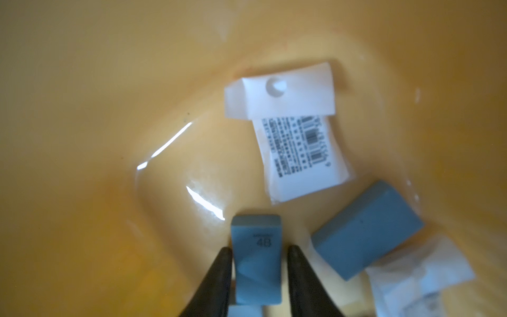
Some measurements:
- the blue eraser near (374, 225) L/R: right
